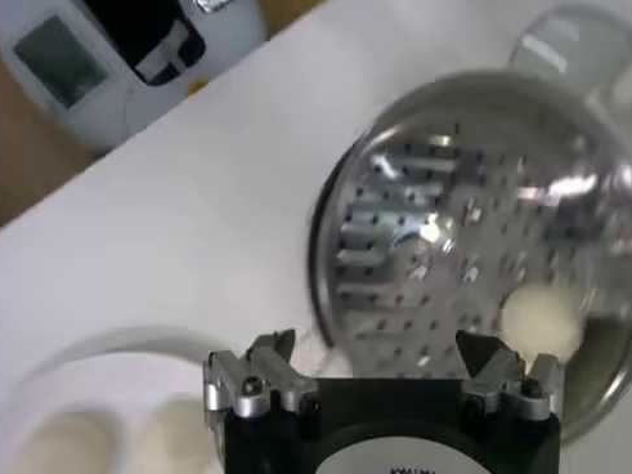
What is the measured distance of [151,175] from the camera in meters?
0.49

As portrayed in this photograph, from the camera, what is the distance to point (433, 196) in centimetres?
37.9

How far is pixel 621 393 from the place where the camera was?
308 mm

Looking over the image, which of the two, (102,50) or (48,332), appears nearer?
(48,332)

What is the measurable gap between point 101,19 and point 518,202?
871 mm

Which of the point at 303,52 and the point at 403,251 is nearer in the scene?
the point at 403,251

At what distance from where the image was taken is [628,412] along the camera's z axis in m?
0.56

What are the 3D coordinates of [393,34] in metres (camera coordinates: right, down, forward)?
(0.102, -0.265, 0.544)

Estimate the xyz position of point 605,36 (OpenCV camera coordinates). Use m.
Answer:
(0.436, -0.302, 0.592)

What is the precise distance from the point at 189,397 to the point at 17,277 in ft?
0.71

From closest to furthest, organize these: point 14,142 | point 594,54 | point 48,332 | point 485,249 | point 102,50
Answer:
point 485,249 < point 48,332 < point 594,54 < point 102,50 < point 14,142

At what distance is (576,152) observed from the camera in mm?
373

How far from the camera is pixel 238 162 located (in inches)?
19.86

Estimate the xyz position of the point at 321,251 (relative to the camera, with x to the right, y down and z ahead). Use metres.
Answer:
(0.005, 0.012, 0.339)

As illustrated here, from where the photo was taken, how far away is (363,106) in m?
0.53

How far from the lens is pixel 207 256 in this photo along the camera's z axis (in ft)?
1.61

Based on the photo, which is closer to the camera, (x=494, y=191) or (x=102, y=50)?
(x=494, y=191)

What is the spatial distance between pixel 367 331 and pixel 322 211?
4.37 inches

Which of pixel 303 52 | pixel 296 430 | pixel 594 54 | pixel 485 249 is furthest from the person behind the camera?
pixel 594 54

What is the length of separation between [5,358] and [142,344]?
0.13 meters

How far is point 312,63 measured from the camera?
1.723 ft

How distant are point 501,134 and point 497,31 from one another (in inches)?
10.42

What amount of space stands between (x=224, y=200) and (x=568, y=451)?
560mm
